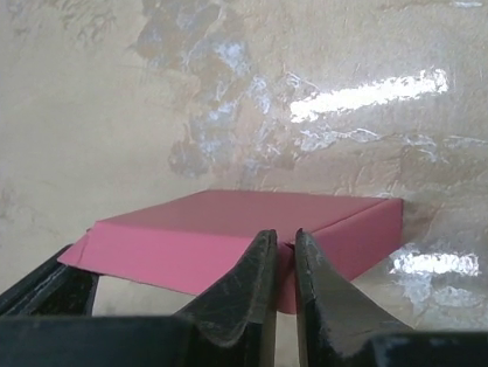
Q1. In the photo, does the slim pink paper box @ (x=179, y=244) appear to the left of the hand? Write 1 for yes and 0 for no.
A1. 1

Q2. From the camera, how far is the slim pink paper box, in inches? A rough figure will do.
A2. 7

